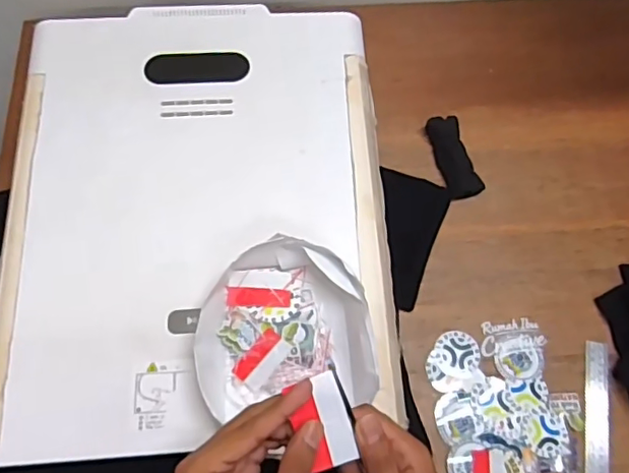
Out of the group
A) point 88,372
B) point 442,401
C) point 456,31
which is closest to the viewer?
point 88,372

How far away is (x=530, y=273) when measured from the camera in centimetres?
77.8

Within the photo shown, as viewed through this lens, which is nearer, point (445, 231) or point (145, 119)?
point (145, 119)

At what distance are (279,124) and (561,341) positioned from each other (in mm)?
462

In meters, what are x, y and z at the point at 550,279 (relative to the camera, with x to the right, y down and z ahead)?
(0.325, 0.058, 0.775)

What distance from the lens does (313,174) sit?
0.632m

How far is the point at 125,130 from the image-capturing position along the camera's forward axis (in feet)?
2.128

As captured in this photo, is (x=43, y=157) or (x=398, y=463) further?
(x=43, y=157)

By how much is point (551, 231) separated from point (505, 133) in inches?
6.77

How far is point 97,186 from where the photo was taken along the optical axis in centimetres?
62.7

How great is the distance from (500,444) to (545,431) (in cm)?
6.0

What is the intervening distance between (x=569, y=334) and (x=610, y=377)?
0.071 m

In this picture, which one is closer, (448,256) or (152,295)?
(152,295)

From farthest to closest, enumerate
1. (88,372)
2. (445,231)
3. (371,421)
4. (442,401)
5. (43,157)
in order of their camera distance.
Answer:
(445,231) → (442,401) → (43,157) → (88,372) → (371,421)

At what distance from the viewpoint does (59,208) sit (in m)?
0.614

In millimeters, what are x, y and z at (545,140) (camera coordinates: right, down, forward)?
(354, -147, 852)

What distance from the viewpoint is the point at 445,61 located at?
2.923 feet

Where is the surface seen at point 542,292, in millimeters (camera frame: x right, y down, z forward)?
(310, 76, 767)

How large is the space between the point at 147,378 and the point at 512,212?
0.544 meters

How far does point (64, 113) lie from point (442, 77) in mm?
552

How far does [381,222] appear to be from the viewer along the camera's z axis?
2.052 ft

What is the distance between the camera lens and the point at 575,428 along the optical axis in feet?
2.316

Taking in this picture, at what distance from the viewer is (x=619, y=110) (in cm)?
84.2
